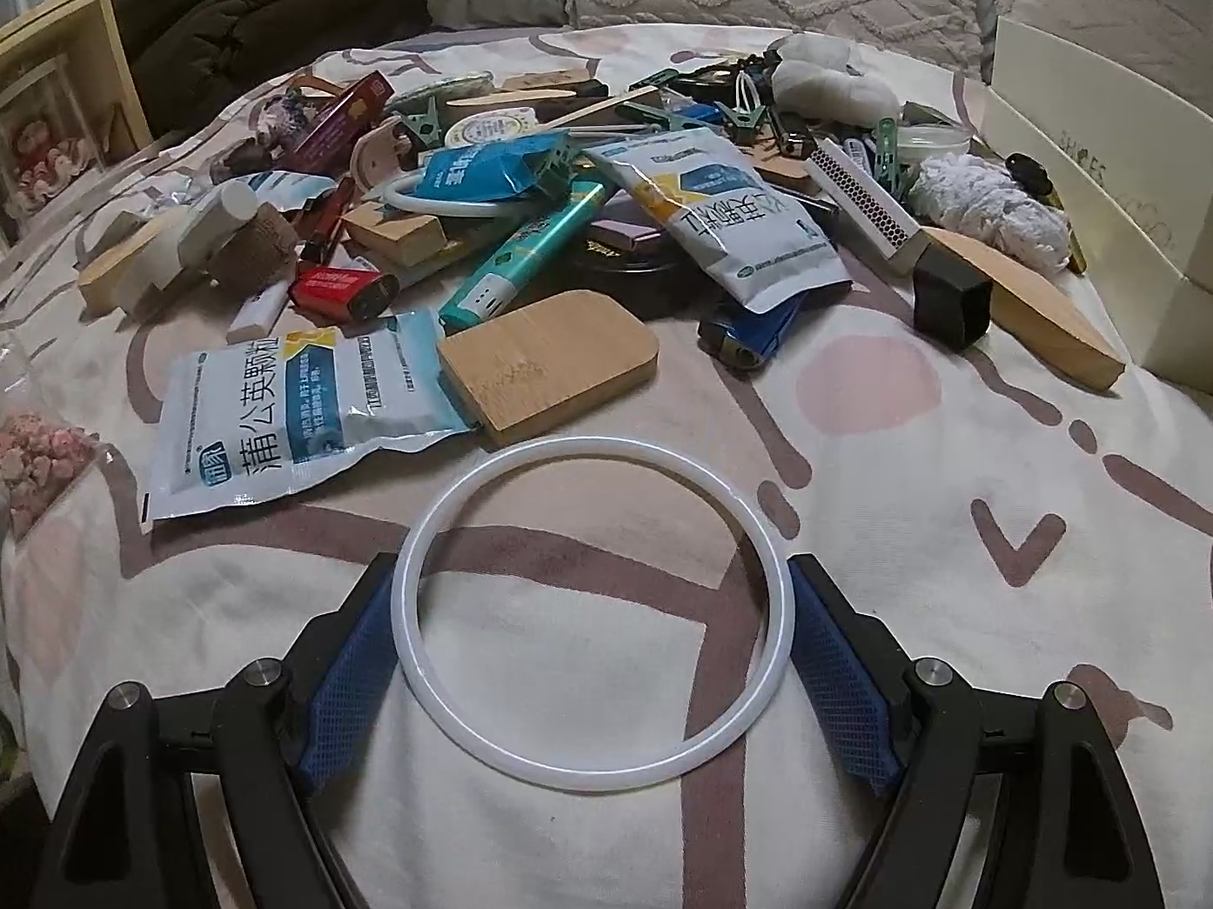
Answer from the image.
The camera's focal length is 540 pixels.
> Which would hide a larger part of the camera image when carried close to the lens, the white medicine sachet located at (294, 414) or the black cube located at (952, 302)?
the white medicine sachet
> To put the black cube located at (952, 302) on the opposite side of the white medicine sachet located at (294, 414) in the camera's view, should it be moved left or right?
left
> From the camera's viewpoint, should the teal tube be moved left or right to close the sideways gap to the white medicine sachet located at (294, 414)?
left
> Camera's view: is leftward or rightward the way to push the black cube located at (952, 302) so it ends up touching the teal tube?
leftward
